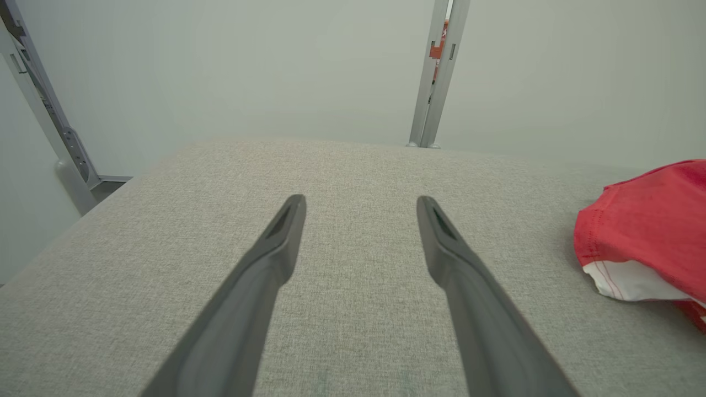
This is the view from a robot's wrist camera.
Q: Depth-wise, how much farther is the surface at x=159, y=55 than the surface at x=92, y=321?
1. 237 mm
2. 464 mm
A: 2
Q: Depth-wise, how much farther is the surface at x=311, y=219 than the surface at x=562, y=339?
1. 85 mm
2. 44 mm
A: 1
Q: What's the range from the camera to the surface at x=302, y=291?
1. 204 mm
2. 106 mm
A: 1
Q: Give an estimate of the distance between the surface at x=562, y=339 and the surface at x=311, y=219.
1. 111 mm
2. 222 mm
A: 2
Q: Based on this photo, what's the distance between the surface at x=92, y=321 and the surface at x=159, y=55?
1. 391 mm
2. 691 mm
A: 2
Q: Say the depth of the surface at x=638, y=250.
1. 284 mm
2. 195 mm
A: 2
